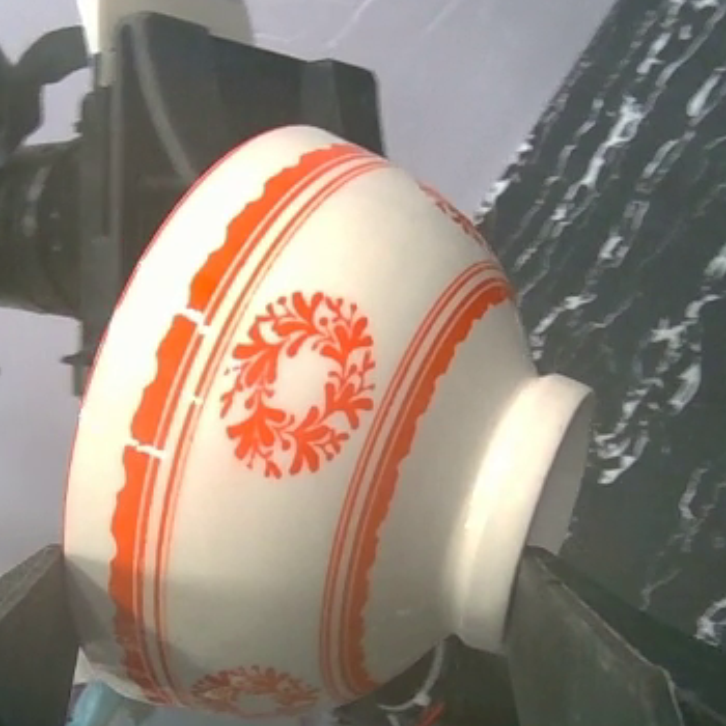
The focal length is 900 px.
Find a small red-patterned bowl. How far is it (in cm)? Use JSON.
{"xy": [328, 461], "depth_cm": 12.8}
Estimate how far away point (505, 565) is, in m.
0.139
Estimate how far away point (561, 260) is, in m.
0.586
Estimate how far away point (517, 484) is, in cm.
13.8
